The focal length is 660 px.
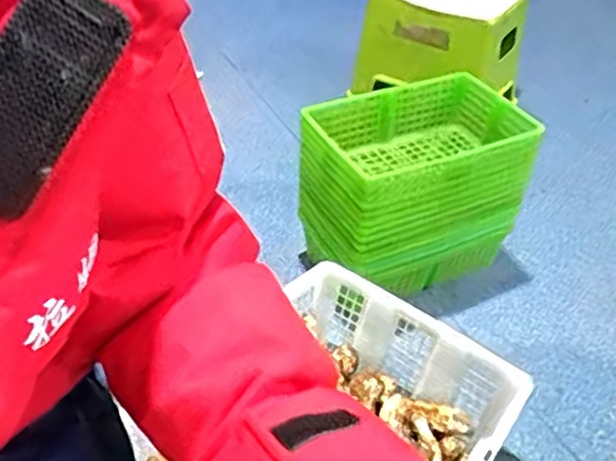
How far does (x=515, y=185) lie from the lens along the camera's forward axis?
3.630 feet

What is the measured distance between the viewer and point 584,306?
1174mm

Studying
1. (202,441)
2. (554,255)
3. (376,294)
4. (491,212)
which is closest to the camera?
(202,441)

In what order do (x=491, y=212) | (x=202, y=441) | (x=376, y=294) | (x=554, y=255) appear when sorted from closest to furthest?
(x=202, y=441) < (x=376, y=294) < (x=491, y=212) < (x=554, y=255)

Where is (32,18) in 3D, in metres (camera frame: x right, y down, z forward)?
(-0.053, -0.041, 0.126)

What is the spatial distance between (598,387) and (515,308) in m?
0.191

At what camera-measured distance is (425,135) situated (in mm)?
1174

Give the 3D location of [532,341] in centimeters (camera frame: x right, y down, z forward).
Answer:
(38.5, 19.1, 112.8)

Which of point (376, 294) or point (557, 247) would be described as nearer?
point (376, 294)

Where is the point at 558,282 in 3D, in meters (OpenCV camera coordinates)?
(0.463, 0.096, 1.217)

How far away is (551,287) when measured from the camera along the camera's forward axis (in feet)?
3.960

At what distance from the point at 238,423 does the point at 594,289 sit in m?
1.055

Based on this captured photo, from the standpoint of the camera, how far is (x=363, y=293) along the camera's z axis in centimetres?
98.8

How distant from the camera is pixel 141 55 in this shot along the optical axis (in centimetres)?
13.6

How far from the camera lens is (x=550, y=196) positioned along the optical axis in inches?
54.36

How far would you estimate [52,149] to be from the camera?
13.1 centimetres

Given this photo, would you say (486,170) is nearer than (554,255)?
Yes

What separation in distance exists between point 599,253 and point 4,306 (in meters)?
1.316

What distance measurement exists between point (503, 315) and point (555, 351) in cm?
10.4

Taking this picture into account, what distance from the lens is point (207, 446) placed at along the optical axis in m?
0.310

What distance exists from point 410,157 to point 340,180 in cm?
21.9

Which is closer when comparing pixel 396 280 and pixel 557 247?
pixel 396 280
